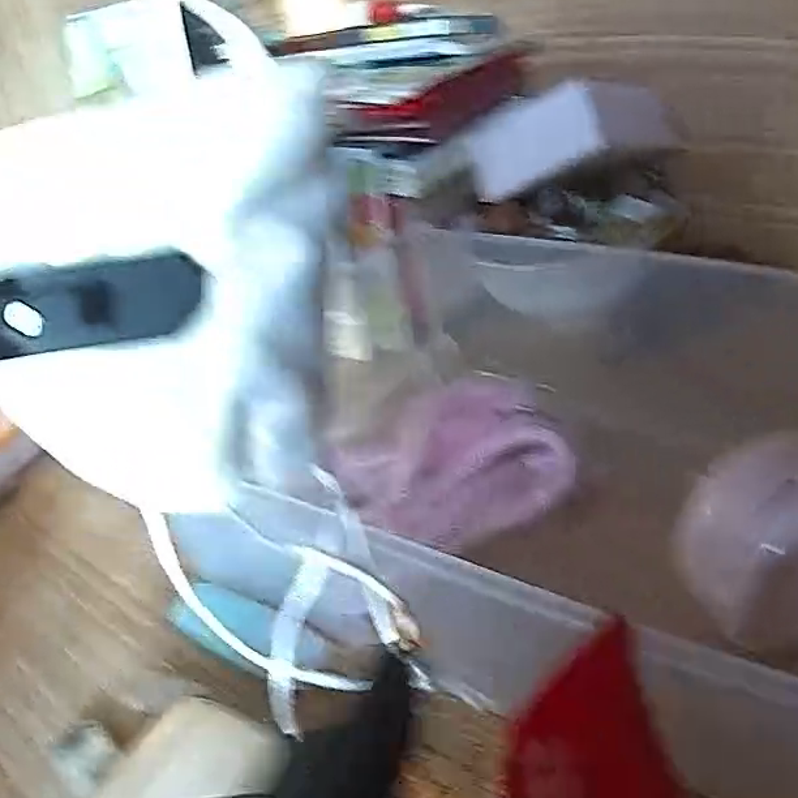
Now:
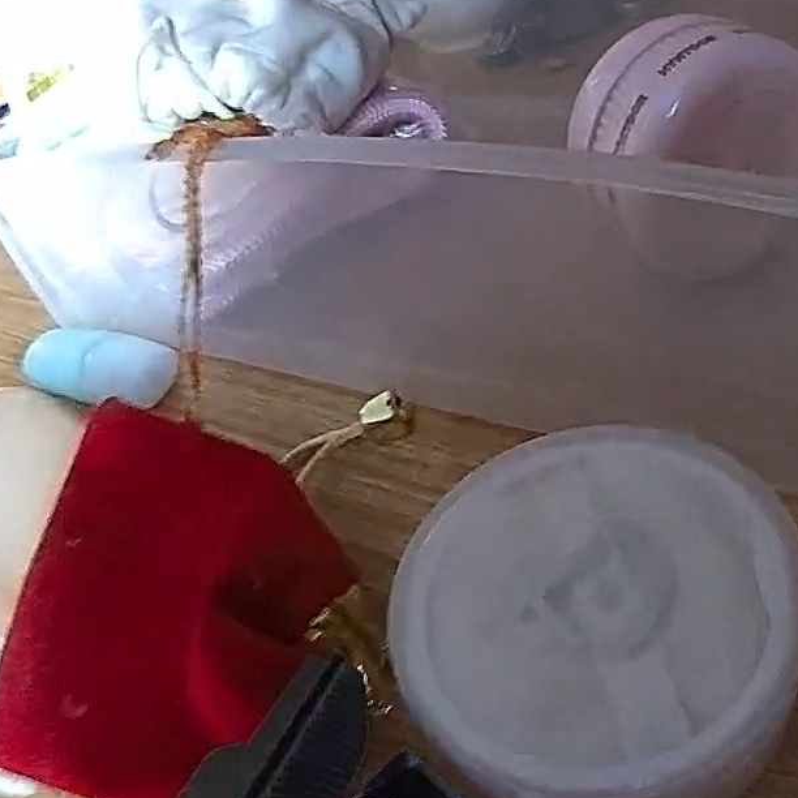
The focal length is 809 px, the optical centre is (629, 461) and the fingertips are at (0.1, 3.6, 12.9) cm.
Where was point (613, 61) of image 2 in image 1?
[721, 478]
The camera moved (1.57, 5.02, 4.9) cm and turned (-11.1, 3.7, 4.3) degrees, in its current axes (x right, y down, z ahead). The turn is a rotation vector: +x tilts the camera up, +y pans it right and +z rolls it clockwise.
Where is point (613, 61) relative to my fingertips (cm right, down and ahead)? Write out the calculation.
Same point in image 1: (721, 478)
Lens distortion: too large to triangulate
Estimated depth ≈ 16.1 cm
Right of the camera ≈ -0.4 cm
Down from the camera ≈ -8.7 cm
Offset = (right, down, depth) - fingertips = (-0.4, -8.7, 16.1) - (0.1, 3.6, 12.9) = (-0.5, -12.3, 3.2) cm
Between the fingers? no
